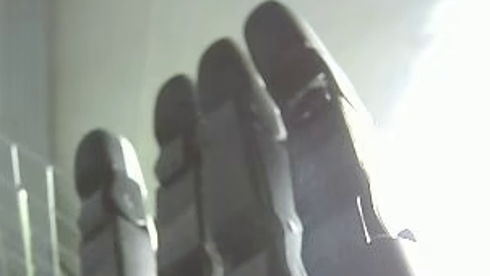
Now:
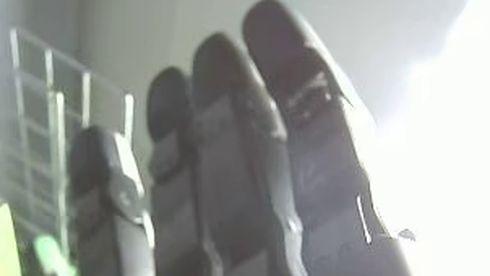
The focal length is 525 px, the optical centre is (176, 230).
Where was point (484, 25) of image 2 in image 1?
[432, 99]
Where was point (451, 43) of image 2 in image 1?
[403, 116]
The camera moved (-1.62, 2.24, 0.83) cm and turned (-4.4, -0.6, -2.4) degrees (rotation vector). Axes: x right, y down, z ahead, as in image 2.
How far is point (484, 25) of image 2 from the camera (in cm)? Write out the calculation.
In image 1: (432, 99)
Lens distortion: small
Without the rotation = (432, 99) rotated by (4.4, 0.6, 2.4) degrees = (451, 66)
Shift in y = 66 - 25 = 41 px
Pixels from centre = 66 - 230 = -164 px
Depth = (focal length * move down - pixels from centre * move ahead) / shift = (525 * 2.24 - (-164) * 0.83) / 41 = (1176 - (-136.12)) / 41 = 1312.12 / 41 = 32.0 cm
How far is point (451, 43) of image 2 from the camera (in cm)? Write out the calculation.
In image 1: (403, 116)
Lens distortion: small
Without the rotation = (403, 116) rotated by (4.4, 0.6, 2.4) degrees = (420, 82)
Shift in y = 82 - 43 = 39 px
Pixels from centre = 82 - 230 = -148 px
Depth = (focal length * move down - pixels from centre * move ahead) / shift = (525 * 2.24 - (-148) * 0.83) / 39 = (1176 - (-122.84)) / 39 = 1298.84 / 39 = 33.3 cm
